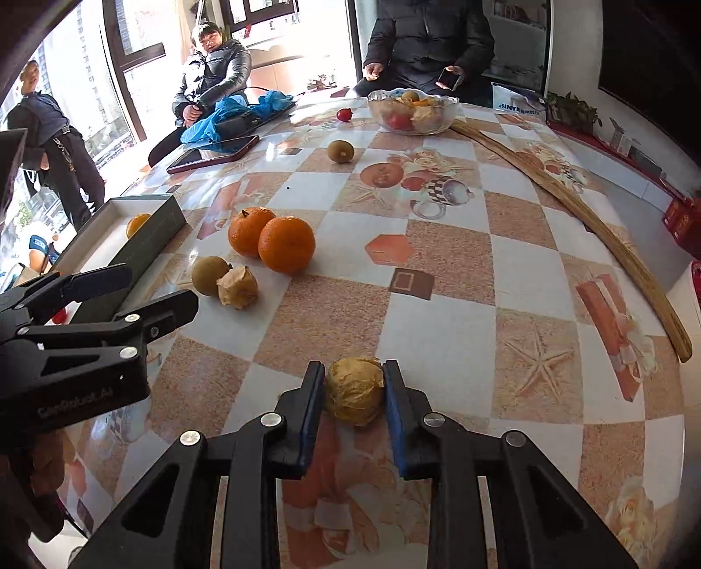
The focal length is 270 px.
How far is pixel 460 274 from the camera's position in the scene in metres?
0.160

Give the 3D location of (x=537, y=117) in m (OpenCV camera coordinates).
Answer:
(1.015, -1.012, 0.975)

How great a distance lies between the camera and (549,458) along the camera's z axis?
0.091 m

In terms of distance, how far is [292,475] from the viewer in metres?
0.063

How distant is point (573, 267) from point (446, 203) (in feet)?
0.384

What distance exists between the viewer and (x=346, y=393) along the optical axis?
103 mm

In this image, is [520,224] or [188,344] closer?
[188,344]

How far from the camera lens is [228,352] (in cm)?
14.3

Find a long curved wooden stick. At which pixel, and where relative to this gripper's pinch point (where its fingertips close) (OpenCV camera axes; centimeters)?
(570,206), offset (20.7, -12.7, 5.8)

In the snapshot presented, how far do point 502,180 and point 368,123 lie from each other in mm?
219

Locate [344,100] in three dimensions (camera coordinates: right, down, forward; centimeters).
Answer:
(-2.0, -41.2, 44.8)

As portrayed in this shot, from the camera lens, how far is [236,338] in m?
0.148

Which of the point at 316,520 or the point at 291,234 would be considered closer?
the point at 316,520

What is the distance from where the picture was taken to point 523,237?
176 mm

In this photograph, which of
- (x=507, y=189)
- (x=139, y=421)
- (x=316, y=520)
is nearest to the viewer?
(x=316, y=520)

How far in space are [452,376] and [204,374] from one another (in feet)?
0.446

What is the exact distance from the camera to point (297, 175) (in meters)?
0.252

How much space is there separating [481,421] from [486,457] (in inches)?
2.15
